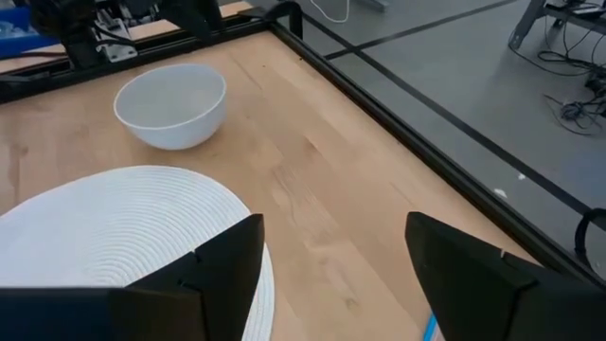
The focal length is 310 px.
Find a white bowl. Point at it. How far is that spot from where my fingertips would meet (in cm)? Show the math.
Where the fingertips would meet: pixel (333, 224), depth ≈ 10.9 cm
White bowl: pixel (169, 103), depth ≈ 48.4 cm
Forward = object depth - fingertip depth = 48.4 - 10.9 = 37.5 cm
Right of the fingertips ≈ -22.4 cm
Down from the fingertips ≈ -12.7 cm
Distance = sqrt(forward^2 + right^2 + down^2) = sqrt(37.5^2 + (-22.4)^2 + (-12.7)^2) = 45.5 cm
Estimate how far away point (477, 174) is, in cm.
146.6
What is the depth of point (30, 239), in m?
0.349
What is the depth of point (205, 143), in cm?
45.0
